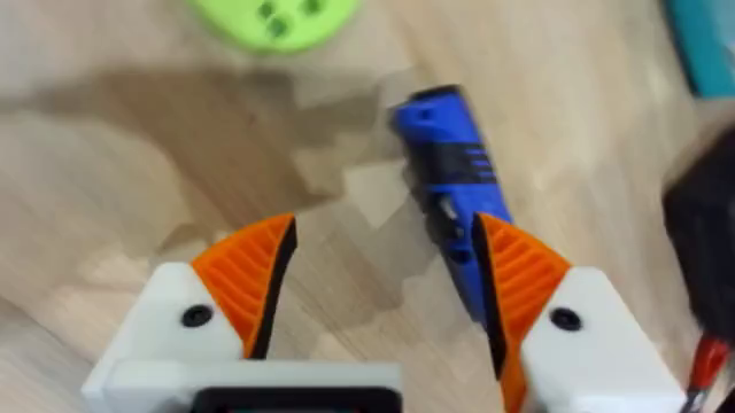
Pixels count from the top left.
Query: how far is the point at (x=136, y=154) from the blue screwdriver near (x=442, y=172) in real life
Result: ~15.3 cm.
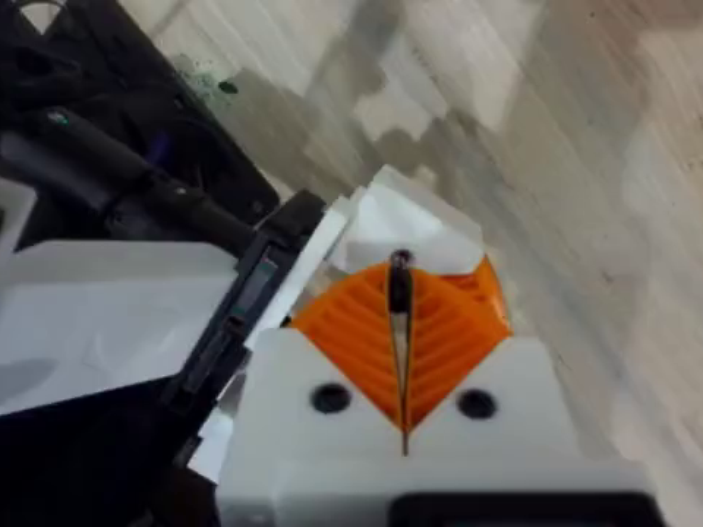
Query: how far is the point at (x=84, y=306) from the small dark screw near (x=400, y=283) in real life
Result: ~9.4 cm.
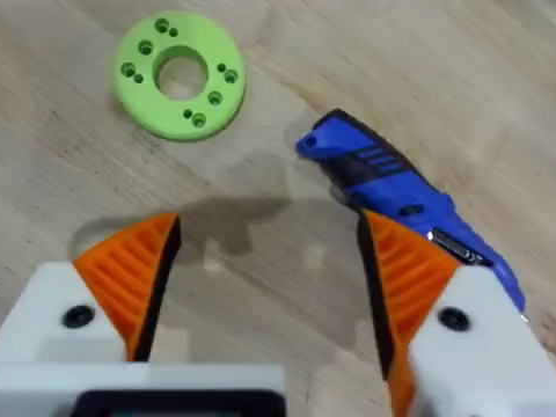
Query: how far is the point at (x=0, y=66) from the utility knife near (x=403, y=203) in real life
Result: ~29.4 cm.
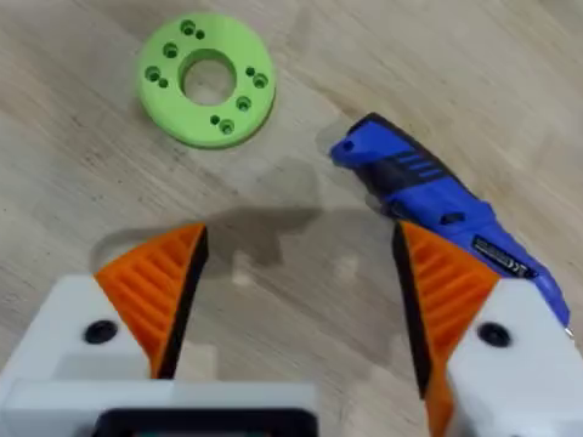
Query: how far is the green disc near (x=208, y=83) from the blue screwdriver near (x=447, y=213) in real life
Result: ~18.4 cm.
